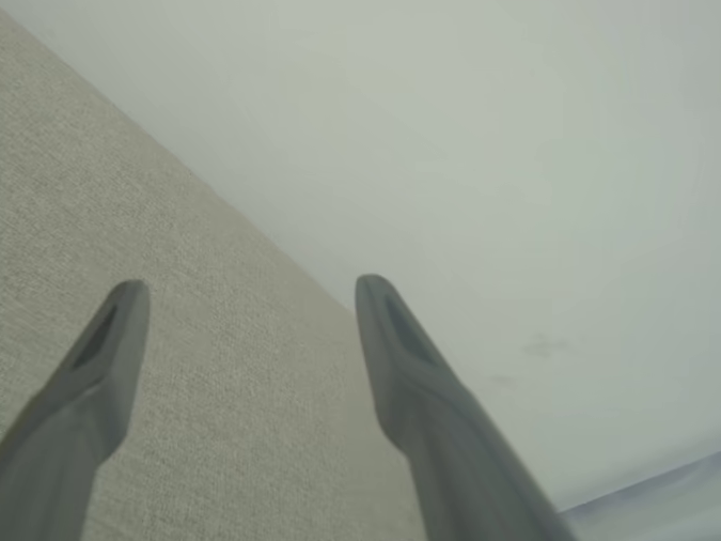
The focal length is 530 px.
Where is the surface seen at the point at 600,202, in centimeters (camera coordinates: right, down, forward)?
(31.7, -9.2, 75.0)

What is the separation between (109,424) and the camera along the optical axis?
0.260 ft

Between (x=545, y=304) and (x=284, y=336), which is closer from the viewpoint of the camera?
(x=284, y=336)

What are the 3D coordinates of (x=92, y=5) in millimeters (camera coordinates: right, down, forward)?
(-277, -277, 495)

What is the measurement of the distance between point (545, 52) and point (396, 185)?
221 millimetres

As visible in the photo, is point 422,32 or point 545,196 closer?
point 422,32

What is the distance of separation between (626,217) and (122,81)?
681 millimetres

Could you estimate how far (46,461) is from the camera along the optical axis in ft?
0.213

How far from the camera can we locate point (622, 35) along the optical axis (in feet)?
2.032

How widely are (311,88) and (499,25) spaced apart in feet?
0.702

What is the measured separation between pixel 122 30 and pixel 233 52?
0.394ft

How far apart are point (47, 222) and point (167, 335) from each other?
0.281 ft

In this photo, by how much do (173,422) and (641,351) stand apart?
0.897 metres

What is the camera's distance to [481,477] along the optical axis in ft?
0.223

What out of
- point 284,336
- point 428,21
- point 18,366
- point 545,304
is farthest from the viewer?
point 545,304

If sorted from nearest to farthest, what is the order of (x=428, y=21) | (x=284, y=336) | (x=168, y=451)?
1. (x=168, y=451)
2. (x=284, y=336)
3. (x=428, y=21)

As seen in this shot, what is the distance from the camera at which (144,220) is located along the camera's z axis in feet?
1.041

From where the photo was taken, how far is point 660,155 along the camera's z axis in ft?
2.373

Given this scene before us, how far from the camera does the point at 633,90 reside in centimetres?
66.3

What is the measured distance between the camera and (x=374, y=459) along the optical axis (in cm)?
38.9

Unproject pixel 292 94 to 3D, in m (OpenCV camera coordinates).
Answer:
(-0.079, -0.202, 0.587)

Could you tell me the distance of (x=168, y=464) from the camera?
228mm

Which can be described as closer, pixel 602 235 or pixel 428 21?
pixel 428 21
